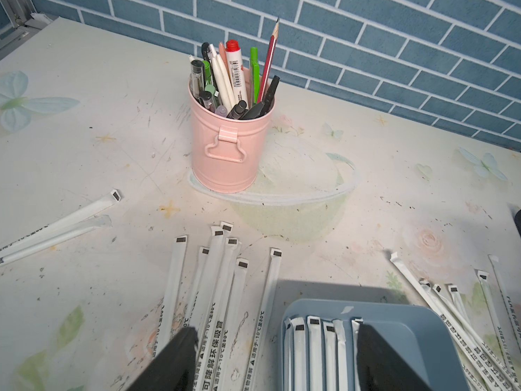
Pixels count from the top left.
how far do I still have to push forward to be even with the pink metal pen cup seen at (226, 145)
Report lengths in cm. 18.5 cm.
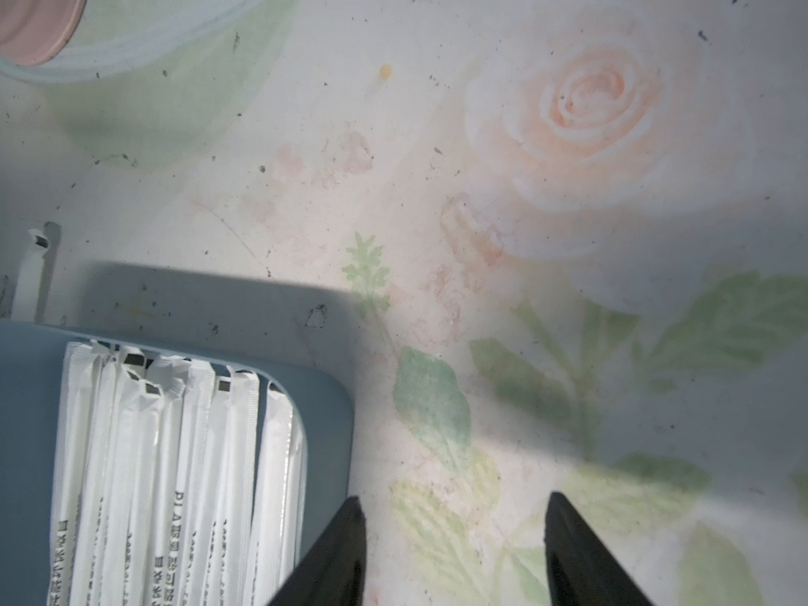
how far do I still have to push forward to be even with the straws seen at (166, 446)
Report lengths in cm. 6.1 cm.
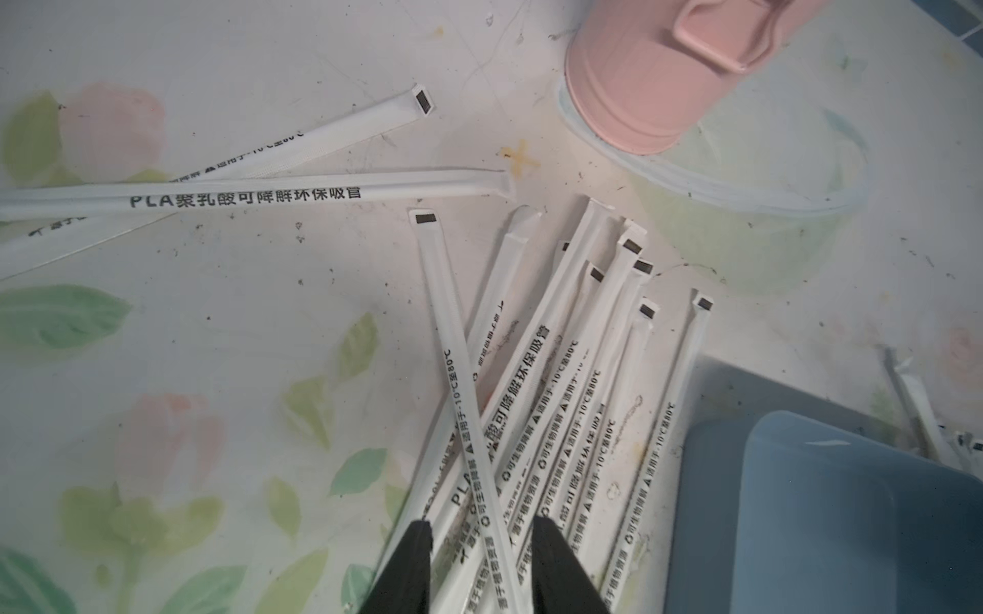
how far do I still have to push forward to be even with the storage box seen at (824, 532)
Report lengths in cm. 7.7 cm.
